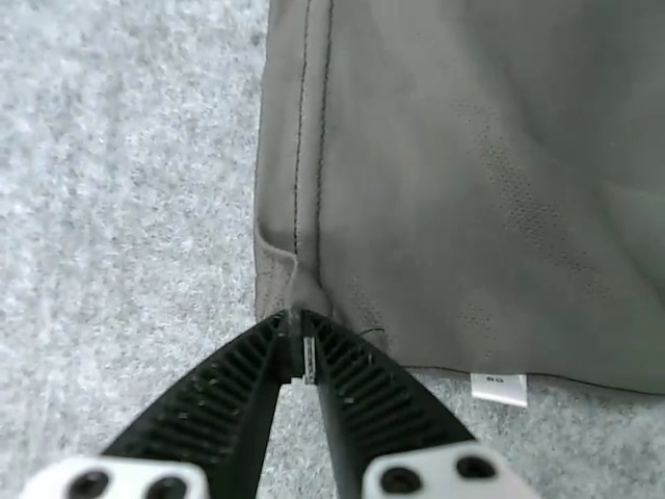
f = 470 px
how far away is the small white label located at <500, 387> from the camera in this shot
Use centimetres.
About 15 centimetres

